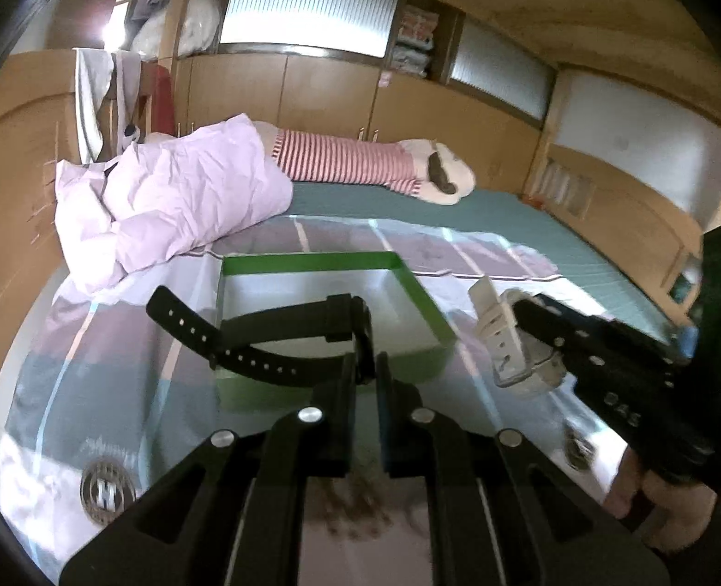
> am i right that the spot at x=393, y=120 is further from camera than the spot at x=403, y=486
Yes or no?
yes
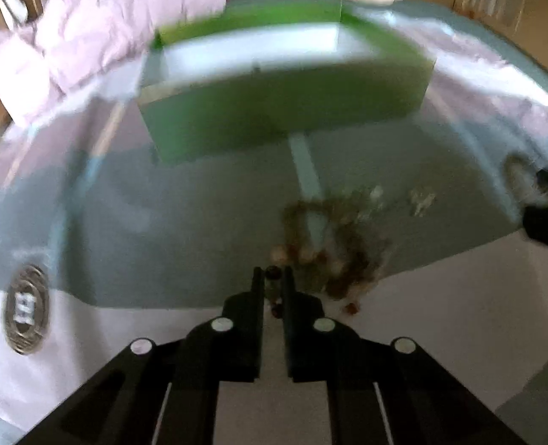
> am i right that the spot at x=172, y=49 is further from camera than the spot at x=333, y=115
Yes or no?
yes
